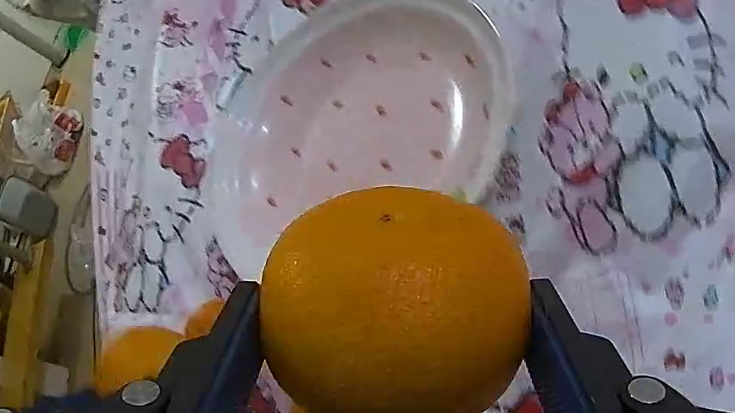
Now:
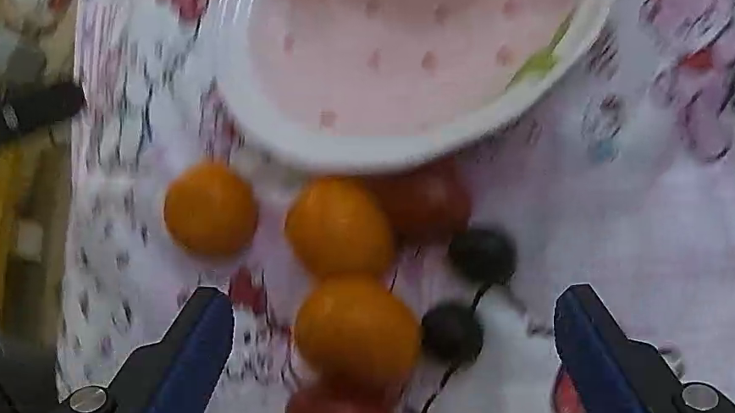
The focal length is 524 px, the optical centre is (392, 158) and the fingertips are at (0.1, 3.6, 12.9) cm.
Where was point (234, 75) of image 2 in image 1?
[231, 229]
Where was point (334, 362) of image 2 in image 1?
out of view
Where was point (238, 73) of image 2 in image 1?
[234, 227]
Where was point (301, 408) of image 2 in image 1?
out of view
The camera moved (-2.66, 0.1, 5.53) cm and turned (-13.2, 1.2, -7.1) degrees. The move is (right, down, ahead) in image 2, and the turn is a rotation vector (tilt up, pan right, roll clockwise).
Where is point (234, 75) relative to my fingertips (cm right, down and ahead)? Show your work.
Same point in image 1: (231, 229)
Lens distortion: too large to triangulate
Depth by eye ≈ 23.8 cm
Right of the camera ≈ -7.5 cm
Down from the camera ≈ -3.9 cm
Offset = (right, down, depth) − fingertips = (-7.5, -3.9, 23.8) − (0.1, 3.6, 12.9) = (-7.6, -7.5, 10.9) cm
Would the fingertips close on that exact spot? no
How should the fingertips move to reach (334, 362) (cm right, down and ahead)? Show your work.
Same point in image 1: out of view, so can't triangulate
Depth by eye ≈ 16.2 cm
Right of the camera ≈ -1.9 cm
Down from the camera ≈ 6.7 cm
Offset = (right, down, depth) − fingertips = (-1.9, 6.7, 16.2) − (0.1, 3.6, 12.9) = (-2.0, 3.1, 3.3) cm
Would the fingertips close on that exact spot? no
